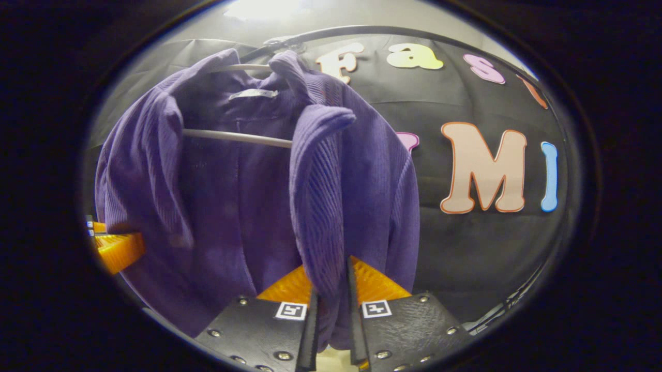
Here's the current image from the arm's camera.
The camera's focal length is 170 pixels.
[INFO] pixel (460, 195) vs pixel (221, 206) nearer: pixel (221, 206)
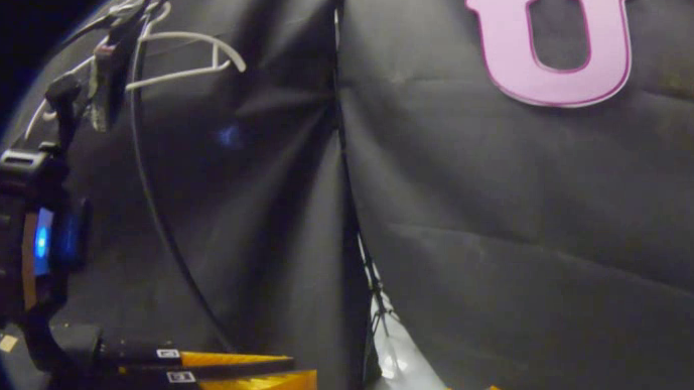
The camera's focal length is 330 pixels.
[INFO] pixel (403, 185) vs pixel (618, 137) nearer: pixel (618, 137)
